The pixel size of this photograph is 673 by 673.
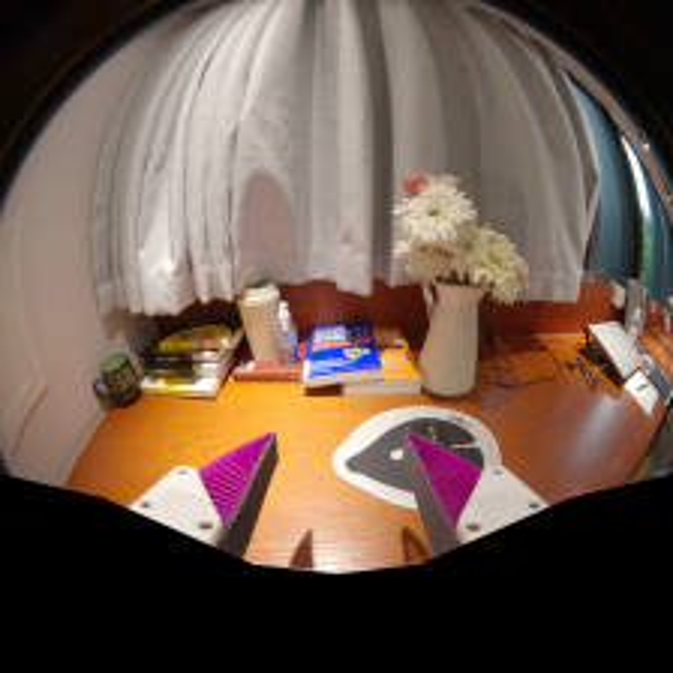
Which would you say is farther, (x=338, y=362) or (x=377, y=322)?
(x=377, y=322)

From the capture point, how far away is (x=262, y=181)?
38.6 cm

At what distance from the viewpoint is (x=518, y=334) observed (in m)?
0.671

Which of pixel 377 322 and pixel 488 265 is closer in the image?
pixel 488 265

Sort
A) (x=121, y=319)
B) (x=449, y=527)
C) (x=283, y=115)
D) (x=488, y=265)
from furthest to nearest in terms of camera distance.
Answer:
(x=121, y=319), (x=283, y=115), (x=488, y=265), (x=449, y=527)

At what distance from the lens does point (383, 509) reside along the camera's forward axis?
10.97 inches

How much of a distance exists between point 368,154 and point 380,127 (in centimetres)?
11.8

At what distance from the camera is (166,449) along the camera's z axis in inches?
14.00

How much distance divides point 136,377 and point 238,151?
0.518 m

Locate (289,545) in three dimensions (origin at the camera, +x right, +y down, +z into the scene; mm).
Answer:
(-56, 250, 233)

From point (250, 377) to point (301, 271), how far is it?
0.819 ft

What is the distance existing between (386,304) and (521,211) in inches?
16.08

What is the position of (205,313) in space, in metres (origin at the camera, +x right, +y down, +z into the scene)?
(-0.352, -0.058, 0.643)

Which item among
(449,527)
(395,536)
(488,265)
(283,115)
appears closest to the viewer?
(449,527)

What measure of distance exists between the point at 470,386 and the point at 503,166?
49.8 centimetres

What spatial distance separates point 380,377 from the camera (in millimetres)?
469

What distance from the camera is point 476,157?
45.3 centimetres

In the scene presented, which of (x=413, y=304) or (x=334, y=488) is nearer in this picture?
(x=334, y=488)

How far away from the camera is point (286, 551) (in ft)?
0.738

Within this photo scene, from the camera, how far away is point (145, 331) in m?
0.607

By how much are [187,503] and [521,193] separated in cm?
67.1

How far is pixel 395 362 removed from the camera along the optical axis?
52.3 centimetres

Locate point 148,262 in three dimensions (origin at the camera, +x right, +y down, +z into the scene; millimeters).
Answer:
(-341, -132, 371)
